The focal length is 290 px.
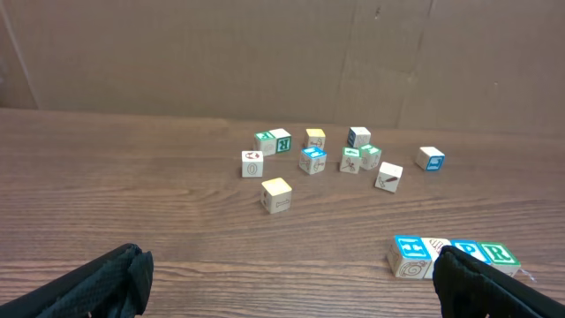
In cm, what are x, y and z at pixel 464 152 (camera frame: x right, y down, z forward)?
(36.1, -1.6, 56.9)

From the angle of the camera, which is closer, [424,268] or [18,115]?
[424,268]

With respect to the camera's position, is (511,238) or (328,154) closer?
(511,238)

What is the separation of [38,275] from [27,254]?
0.111 ft

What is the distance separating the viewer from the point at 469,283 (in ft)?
0.237

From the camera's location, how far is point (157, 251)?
0.300 m

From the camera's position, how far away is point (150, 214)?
0.347 meters

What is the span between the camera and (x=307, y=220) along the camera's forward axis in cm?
36.1

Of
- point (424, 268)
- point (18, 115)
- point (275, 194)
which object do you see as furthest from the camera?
point (18, 115)

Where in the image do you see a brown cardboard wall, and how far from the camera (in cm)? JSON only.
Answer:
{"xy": [282, 53], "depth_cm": 56.5}

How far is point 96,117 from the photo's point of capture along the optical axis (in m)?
0.569

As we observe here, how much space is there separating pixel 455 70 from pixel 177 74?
1.887 feet

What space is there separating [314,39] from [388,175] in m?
0.304

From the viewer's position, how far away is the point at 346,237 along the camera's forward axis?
0.341 metres

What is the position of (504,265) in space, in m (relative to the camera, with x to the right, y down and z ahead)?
(0.222, 0.106, 0.286)

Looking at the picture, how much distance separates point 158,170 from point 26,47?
1.385 feet

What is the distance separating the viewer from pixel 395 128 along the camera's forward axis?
2.145 ft

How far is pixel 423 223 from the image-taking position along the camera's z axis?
0.373 metres
